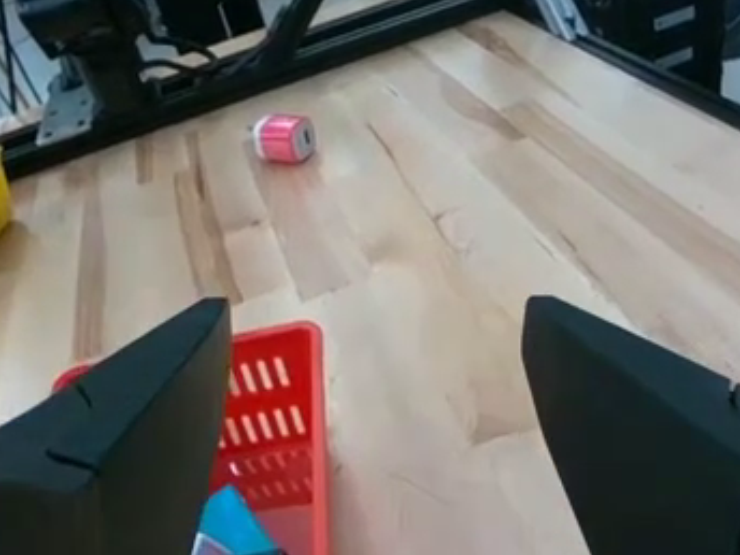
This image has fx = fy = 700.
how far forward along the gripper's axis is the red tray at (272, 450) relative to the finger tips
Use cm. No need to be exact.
14 centimeters
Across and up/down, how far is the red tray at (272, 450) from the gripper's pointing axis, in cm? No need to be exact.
left 3 centimeters and down 14 centimeters
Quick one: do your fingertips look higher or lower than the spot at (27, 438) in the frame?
higher
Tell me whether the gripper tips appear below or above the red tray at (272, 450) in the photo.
above
